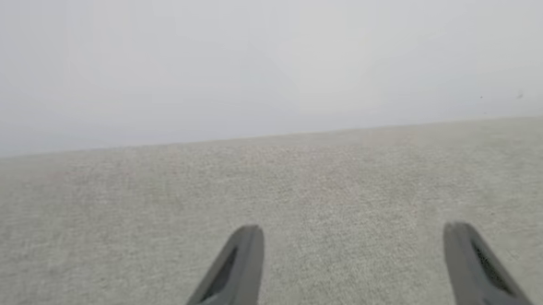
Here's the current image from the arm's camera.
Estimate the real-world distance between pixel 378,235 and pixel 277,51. 290 millimeters
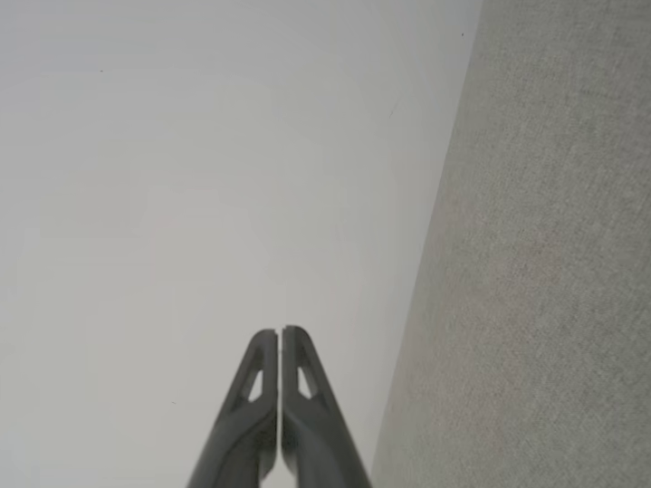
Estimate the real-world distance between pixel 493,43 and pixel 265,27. 218 millimeters
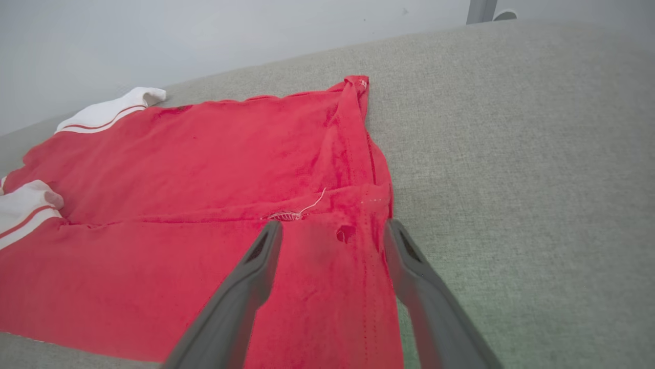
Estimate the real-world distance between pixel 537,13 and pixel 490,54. 324 millimeters
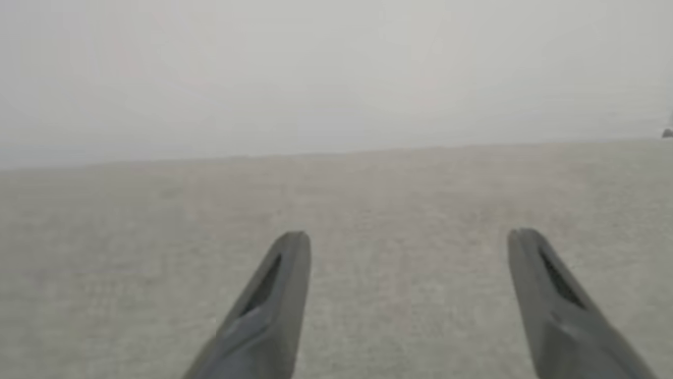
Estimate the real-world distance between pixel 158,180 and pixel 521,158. 242 millimeters
